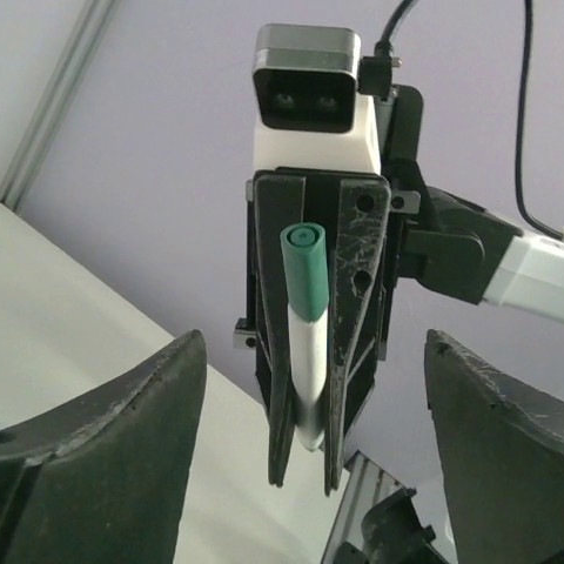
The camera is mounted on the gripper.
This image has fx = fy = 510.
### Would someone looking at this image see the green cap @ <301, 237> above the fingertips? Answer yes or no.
Yes.

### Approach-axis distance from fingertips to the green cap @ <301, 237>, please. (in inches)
0.6 in ahead.

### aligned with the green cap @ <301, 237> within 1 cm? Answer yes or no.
No

